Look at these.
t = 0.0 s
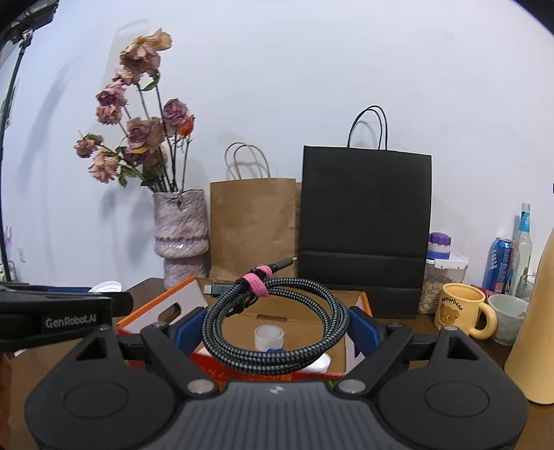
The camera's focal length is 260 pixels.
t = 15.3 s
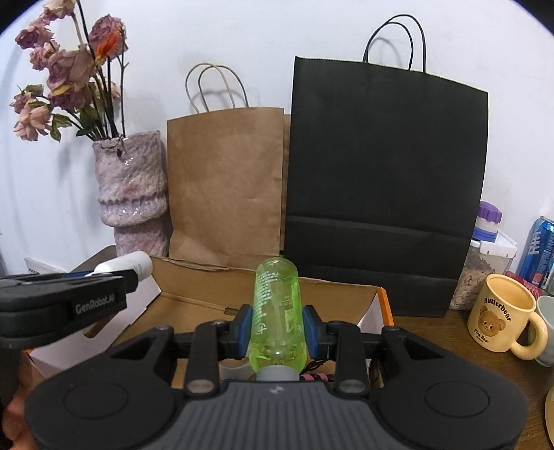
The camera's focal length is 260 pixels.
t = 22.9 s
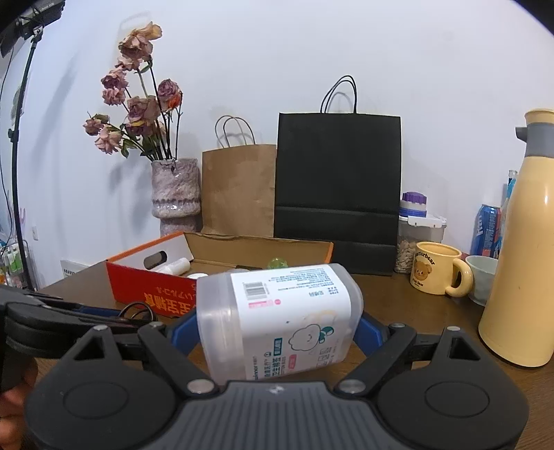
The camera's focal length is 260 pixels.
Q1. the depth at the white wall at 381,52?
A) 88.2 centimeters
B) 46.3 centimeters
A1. B

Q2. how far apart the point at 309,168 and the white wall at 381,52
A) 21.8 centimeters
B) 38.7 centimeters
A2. B

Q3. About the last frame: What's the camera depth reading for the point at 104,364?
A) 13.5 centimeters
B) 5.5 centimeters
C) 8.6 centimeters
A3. B

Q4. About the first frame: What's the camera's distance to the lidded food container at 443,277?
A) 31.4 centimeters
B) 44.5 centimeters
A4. B

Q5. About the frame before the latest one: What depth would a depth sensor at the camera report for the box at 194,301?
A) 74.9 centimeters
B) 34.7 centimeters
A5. B

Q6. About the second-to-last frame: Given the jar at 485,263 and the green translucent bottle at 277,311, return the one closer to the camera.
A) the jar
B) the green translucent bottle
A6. B

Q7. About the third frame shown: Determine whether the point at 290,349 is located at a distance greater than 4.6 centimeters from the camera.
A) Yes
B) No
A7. A

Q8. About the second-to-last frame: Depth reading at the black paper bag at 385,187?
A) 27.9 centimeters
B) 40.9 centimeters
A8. A

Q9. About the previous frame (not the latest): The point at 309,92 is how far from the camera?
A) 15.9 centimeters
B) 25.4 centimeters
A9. B

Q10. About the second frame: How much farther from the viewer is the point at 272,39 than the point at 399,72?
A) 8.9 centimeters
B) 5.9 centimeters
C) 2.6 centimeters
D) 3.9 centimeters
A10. A

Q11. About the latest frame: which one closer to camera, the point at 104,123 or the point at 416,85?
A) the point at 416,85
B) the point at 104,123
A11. A

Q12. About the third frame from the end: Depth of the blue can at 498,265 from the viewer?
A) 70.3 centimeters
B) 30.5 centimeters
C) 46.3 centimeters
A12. C

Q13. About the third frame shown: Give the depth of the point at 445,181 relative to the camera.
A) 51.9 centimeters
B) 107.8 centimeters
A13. A

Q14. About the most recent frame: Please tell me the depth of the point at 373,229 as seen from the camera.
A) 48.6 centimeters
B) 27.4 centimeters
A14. A

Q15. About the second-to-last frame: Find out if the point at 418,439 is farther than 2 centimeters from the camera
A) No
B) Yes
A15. B

